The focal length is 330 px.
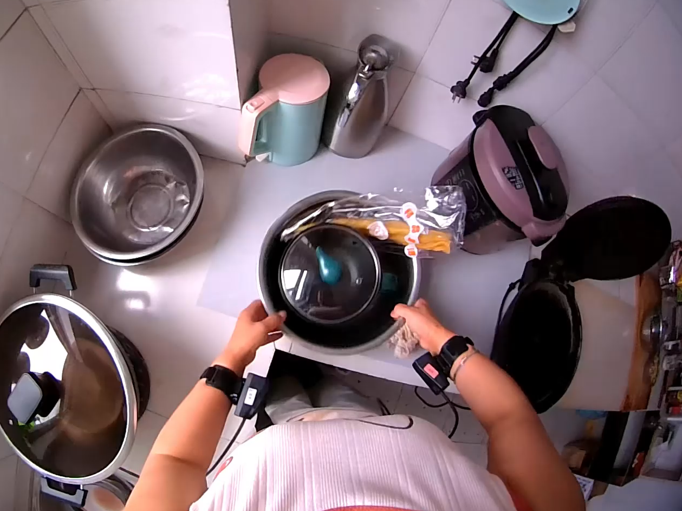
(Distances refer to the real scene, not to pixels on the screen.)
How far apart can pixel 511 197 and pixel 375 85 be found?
12.53 inches

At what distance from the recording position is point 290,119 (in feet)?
1.893

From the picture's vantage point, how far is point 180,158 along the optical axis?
0.679 m

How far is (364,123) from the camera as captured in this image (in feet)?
2.171

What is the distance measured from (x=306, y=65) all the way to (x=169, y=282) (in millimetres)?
557

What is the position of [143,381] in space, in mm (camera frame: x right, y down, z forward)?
(-380, 263, 546)

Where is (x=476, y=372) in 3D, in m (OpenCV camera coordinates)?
(0.215, 0.173, 0.454)

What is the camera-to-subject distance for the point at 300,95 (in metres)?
0.534

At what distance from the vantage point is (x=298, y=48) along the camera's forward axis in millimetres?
549

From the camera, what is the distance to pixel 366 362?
719 millimetres

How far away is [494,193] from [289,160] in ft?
1.463

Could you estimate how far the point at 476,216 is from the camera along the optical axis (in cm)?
59.4

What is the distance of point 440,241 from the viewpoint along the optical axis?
0.569m

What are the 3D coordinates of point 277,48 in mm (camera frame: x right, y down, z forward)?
(-101, -400, 546)

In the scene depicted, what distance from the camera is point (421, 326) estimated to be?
55.6 centimetres
